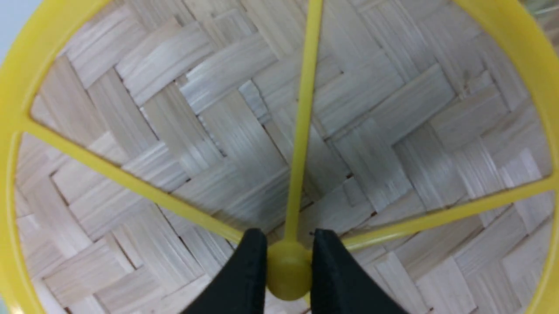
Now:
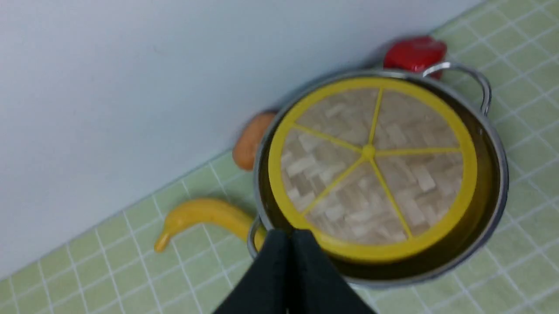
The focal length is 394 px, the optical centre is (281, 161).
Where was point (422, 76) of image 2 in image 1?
out of view
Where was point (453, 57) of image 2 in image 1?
out of view
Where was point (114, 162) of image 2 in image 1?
out of view
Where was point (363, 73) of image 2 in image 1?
out of view
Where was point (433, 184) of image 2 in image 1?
out of view
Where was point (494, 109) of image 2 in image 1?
out of view
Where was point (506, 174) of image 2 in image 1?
out of view
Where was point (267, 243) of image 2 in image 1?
on the gripper
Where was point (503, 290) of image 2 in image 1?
out of view
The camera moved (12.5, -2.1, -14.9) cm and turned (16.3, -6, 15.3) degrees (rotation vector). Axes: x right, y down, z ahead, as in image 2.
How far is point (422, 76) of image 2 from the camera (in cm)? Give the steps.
In image 1: out of view, so can't triangulate
Depth by eye ≈ 48.3 cm
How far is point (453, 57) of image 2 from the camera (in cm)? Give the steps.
In image 1: out of view, so can't triangulate
Depth by eye ≈ 56.4 cm
